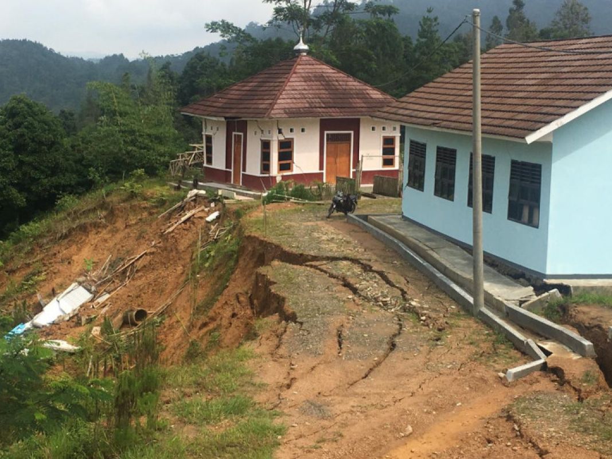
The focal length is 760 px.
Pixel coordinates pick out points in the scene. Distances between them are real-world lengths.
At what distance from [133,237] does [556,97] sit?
15232mm

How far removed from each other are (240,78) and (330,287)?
3361 cm

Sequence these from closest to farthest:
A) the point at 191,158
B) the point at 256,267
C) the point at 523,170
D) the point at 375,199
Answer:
the point at 523,170
the point at 256,267
the point at 375,199
the point at 191,158

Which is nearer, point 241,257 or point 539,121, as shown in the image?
point 539,121

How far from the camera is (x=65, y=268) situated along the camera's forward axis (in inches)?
991

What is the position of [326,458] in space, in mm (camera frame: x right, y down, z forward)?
(224, 2480, 8257)

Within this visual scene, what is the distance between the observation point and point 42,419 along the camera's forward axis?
7650 mm

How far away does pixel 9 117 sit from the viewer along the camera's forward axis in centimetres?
3055

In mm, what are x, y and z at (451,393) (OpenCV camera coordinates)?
(1925, 2171, 10051)

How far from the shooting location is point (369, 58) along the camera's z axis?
49.6 m

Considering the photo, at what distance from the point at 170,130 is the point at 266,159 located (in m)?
6.39

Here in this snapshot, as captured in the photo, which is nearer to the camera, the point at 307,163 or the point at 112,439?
the point at 112,439

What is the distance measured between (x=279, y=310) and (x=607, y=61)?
26.2 ft

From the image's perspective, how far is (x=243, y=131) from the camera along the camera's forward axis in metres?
27.8

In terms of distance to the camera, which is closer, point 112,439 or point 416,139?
point 112,439

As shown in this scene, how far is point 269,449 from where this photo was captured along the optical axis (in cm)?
839

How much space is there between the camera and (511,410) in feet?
30.8

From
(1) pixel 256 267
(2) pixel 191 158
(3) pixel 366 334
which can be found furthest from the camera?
(2) pixel 191 158

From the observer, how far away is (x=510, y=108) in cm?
1544

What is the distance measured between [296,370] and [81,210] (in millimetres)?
19225

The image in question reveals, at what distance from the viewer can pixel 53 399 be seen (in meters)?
8.04

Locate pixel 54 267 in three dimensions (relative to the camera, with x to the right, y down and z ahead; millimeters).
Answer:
(-8440, 1259, 25532)

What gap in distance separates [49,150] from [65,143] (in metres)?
0.77
